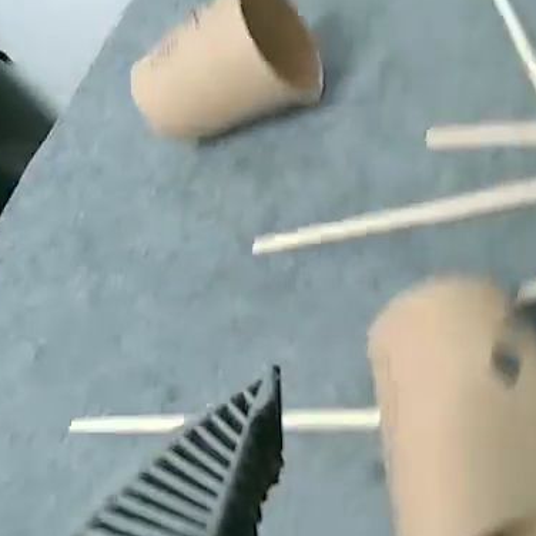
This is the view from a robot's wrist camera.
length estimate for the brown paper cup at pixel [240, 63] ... 10.4 centimetres
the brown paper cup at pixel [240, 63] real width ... 6.3 centimetres
